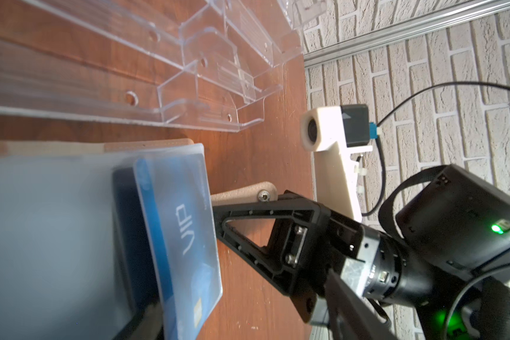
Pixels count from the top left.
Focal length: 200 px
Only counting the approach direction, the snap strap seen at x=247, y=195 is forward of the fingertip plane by 2.6 in.
